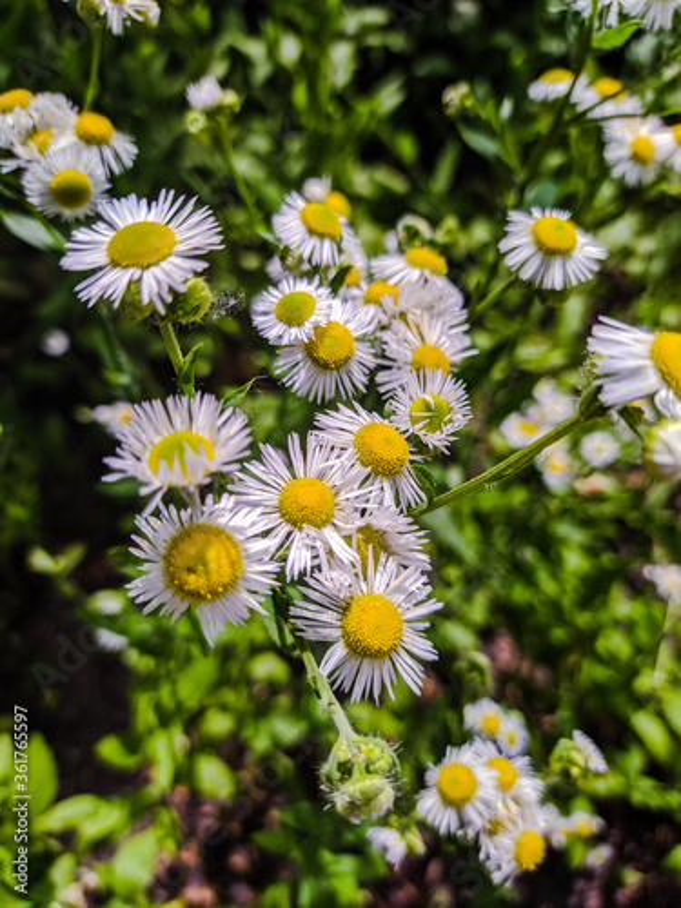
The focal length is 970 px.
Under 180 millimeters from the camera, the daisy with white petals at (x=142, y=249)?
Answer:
Yes.
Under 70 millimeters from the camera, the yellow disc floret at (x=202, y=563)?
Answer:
No.
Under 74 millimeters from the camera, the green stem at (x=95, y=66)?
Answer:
No.
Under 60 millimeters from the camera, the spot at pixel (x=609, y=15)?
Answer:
No.
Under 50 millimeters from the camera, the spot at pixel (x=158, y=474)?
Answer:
No.
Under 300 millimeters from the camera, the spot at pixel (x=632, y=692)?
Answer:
Yes.
